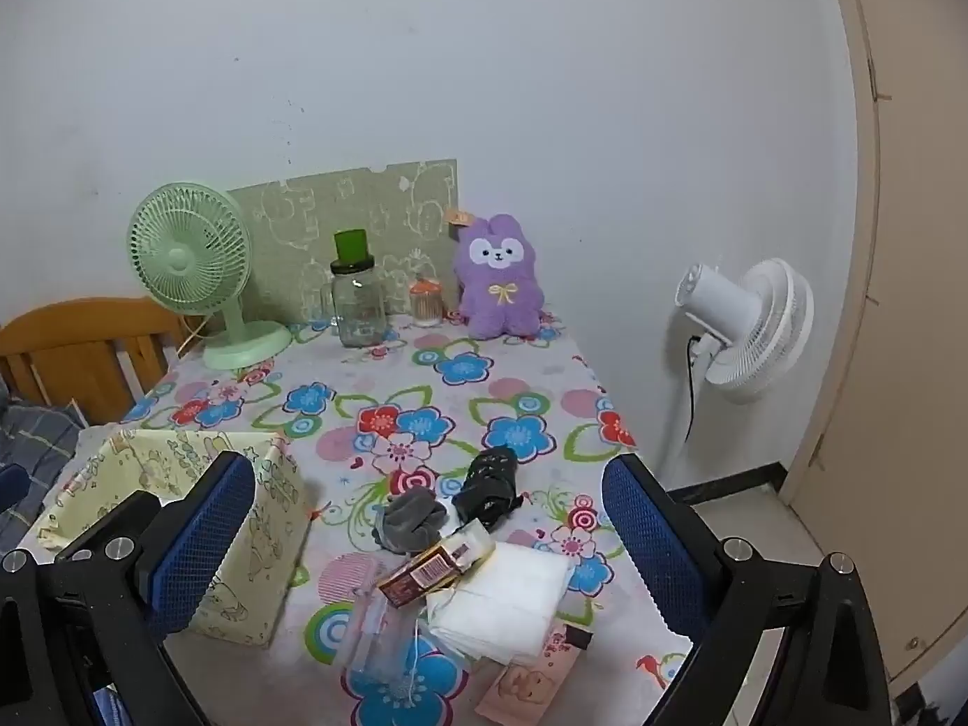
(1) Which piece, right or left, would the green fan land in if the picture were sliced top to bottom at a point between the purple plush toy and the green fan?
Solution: left
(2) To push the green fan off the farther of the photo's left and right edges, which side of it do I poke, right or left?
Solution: left
